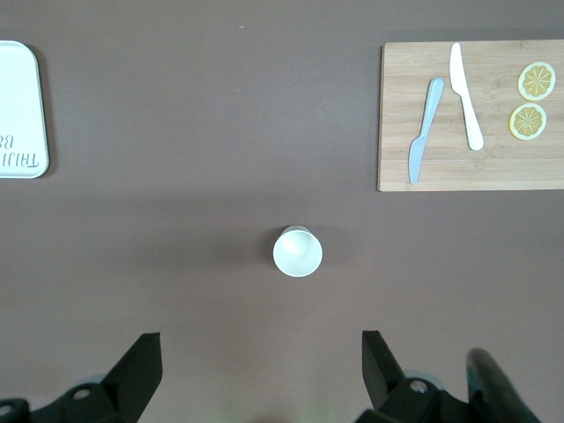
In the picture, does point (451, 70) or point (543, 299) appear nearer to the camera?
point (451, 70)

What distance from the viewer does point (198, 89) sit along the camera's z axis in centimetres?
56.6

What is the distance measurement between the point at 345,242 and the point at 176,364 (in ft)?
1.314

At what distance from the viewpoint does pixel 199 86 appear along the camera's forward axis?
1.854 feet

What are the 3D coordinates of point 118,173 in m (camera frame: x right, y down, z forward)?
(-0.288, -0.069, 0.591)

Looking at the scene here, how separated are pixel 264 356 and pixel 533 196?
1.863ft

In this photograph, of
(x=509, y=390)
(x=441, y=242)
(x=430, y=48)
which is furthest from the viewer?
(x=441, y=242)

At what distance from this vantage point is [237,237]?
2.005ft

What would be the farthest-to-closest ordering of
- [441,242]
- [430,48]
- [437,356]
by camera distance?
[437,356], [441,242], [430,48]

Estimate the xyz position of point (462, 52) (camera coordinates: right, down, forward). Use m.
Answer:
(0.287, -0.259, 0.545)

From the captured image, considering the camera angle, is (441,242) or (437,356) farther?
(437,356)

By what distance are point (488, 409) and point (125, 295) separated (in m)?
0.650

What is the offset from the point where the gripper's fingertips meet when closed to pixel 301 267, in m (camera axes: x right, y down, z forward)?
(0.039, 0.028, 0.383)

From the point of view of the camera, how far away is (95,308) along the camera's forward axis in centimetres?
63.6

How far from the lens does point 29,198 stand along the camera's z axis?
1.964 ft

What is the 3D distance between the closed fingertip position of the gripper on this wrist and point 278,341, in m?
0.517

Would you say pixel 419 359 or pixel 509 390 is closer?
pixel 509 390

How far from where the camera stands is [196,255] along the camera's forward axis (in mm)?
617

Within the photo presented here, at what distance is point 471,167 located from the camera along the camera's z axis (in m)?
0.577

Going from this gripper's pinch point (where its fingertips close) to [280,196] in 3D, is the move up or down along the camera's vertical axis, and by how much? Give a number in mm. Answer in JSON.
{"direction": "up", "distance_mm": 88}

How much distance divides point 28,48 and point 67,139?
0.492 ft

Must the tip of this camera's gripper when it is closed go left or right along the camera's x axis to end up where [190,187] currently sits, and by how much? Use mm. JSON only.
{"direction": "left", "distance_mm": 152}

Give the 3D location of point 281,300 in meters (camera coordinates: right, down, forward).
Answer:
(-0.005, 0.163, 0.632)

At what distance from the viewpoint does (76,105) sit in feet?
1.871

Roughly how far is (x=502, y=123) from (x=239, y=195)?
460 mm

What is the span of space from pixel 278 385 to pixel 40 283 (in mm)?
489

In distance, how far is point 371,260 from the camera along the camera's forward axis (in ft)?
2.027
